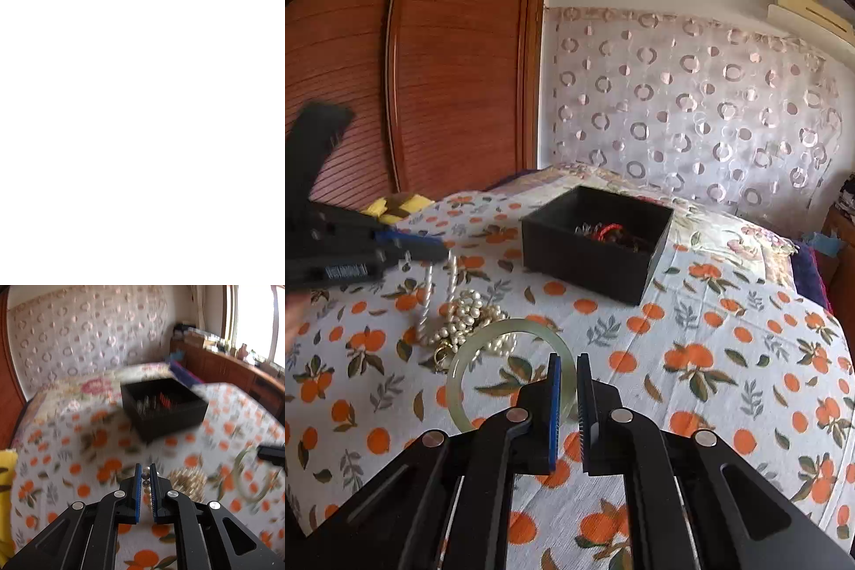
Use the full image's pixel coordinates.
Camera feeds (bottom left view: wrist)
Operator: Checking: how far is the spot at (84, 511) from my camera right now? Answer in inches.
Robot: 2.5 inches
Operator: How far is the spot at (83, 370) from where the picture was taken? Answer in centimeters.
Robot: 174.8 centimeters
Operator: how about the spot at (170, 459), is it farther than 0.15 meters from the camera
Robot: Yes
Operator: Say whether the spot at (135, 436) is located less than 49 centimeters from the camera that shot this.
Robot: Yes
